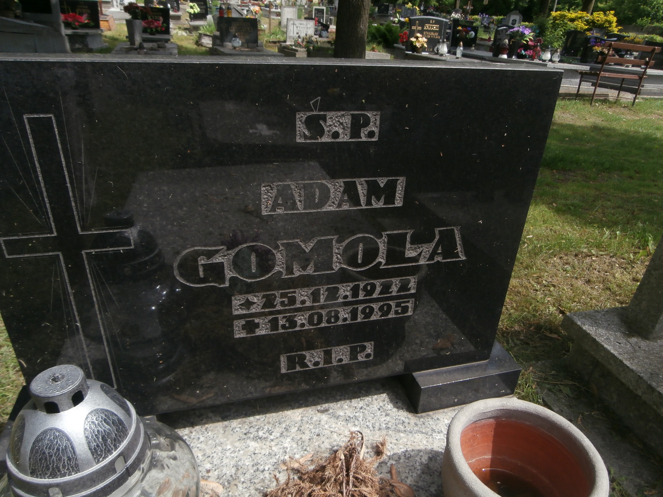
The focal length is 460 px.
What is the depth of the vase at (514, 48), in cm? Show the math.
Edges: (516, 39), (511, 58)
Actual size ≈ 38.1 cm
Apparent size = √((516 − 511)² + (58 − 39)²) = 20 px
Distance from the camera = focal length × actual size ÷ apparent size = 460 × 38.1 ÷ 20 = 876.3 cm
